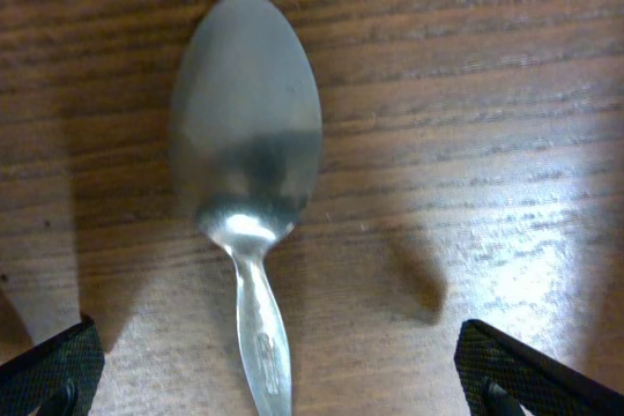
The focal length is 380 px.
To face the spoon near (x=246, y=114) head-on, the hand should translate 0.2 inches to the left and 2.2 inches up.
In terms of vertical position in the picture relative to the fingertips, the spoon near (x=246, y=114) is further up.
